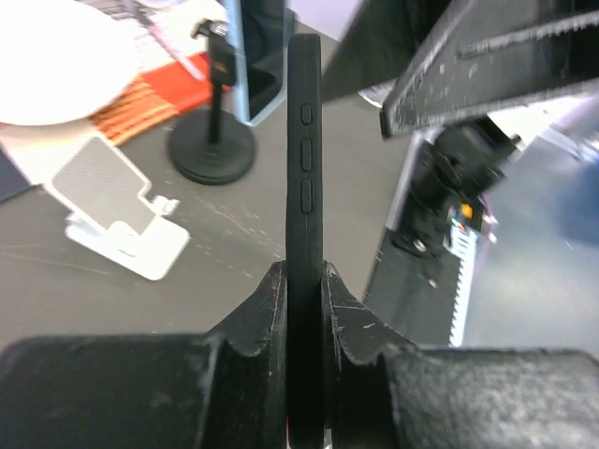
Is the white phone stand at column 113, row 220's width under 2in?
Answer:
no
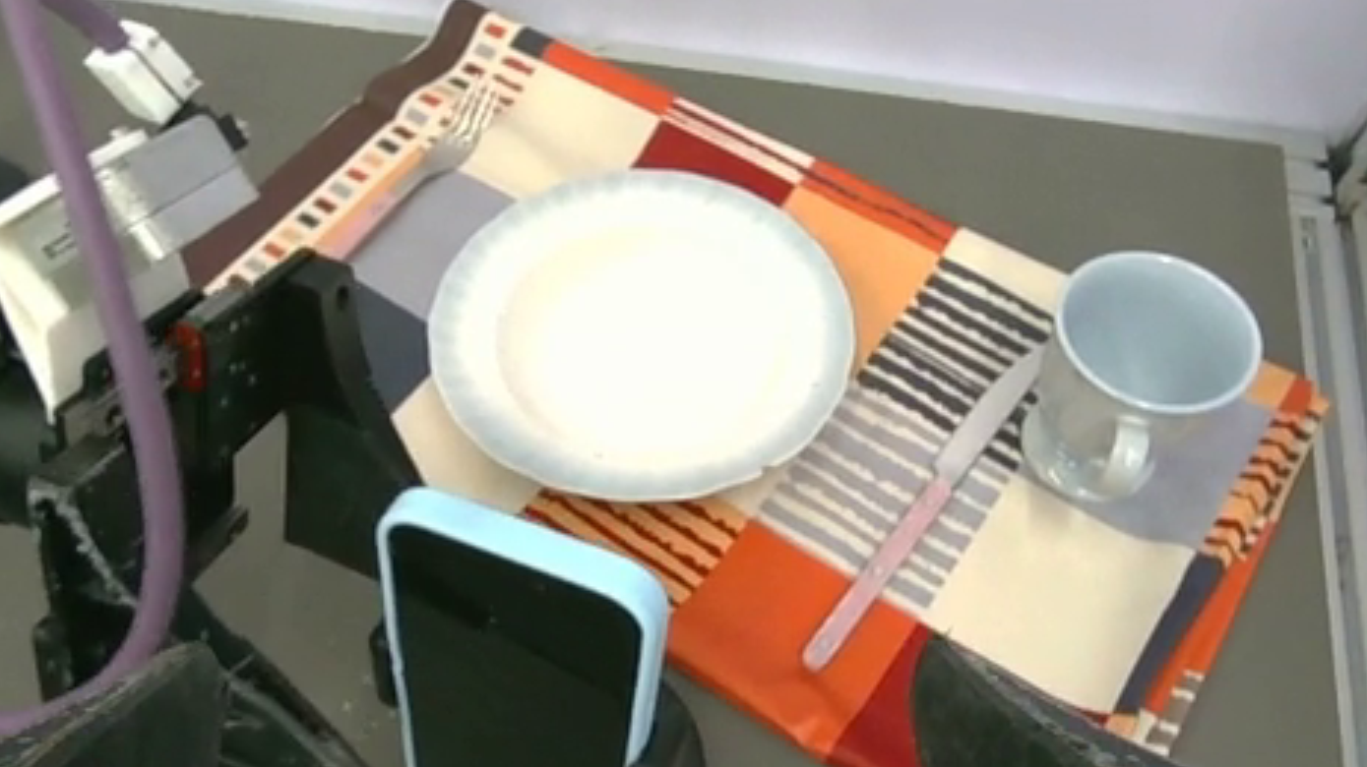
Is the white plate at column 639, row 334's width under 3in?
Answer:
no
